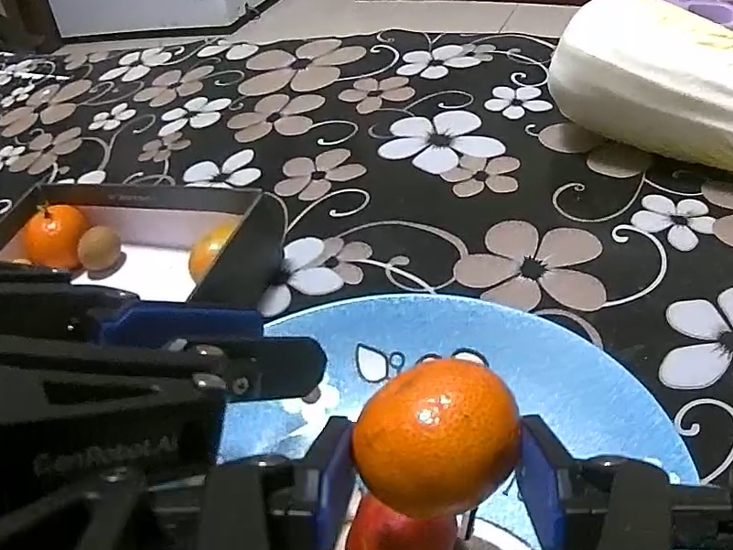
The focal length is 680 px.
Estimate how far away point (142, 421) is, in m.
0.124
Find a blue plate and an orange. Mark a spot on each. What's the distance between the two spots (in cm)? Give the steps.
Blue plate: at (585, 394), depth ≈ 23.5 cm
Orange: at (437, 439), depth ≈ 12.4 cm
Difference across the image ≈ 5.5 cm
Depth difference = 23.5 − 12.4 = 11.1 cm
Total distance = √(difference across the image² + depth difference²) = √(5.5² + 11.1²) = 12.4 cm
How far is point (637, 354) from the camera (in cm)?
27.7
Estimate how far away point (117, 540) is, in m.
0.069
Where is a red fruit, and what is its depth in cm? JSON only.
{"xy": [392, 547], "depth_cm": 19.1}
